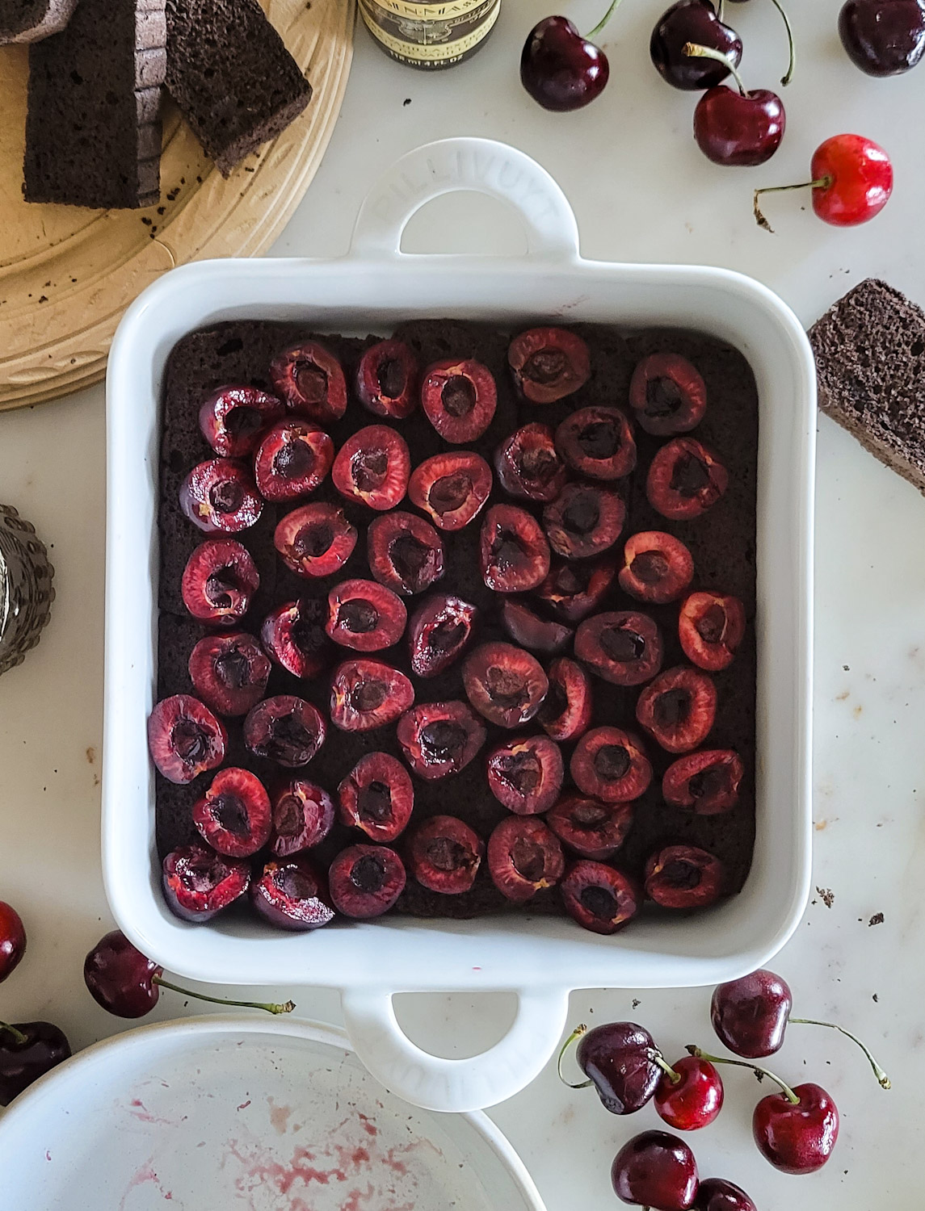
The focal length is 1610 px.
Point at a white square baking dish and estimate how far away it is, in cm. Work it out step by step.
Location: (779, 625)
Endpoints: (460, 145), (481, 1104)
Apparent size = sqrt((481 - 460)**2 + (1104 - 145)**2) = 959 px
Real size ~ 28.0 cm
Depth = focal length * real size / apparent size = 1610 * 28.0 / 959 = 47.0 cm
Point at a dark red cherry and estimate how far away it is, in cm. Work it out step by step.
Location: (377, 797)
Endpoints: (376, 752), (377, 840)
Apparent size = sqrt((377 - 376)**2 + (840 - 752)**2) = 88 px
Real size ~ 2.7 cm
Depth = focal length * real size / apparent size = 1610 * 2.7 / 88 = 49.4 cm
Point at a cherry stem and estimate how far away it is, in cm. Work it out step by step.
Location: (224, 999)
Endpoints: (152, 982), (291, 1011)
Apparent size = sqrt((291 - 152)**2 + (1011 - 982)**2) = 142 px
Real size ~ 4.5 cm
Depth = focal length * real size / apparent size = 1610 * 4.5 / 142 = 51.0 cm
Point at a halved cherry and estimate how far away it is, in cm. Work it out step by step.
Location: (440, 738)
Endpoints: (401, 746), (484, 728)
Apparent size = sqrt((484 - 401)**2 + (746 - 728)**2) = 85 px
Real size ~ 2.6 cm
Depth = focal length * real size / apparent size = 1610 * 2.6 / 85 = 49.2 cm
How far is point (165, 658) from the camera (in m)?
0.496
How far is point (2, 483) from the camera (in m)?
0.528
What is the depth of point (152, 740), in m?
0.486
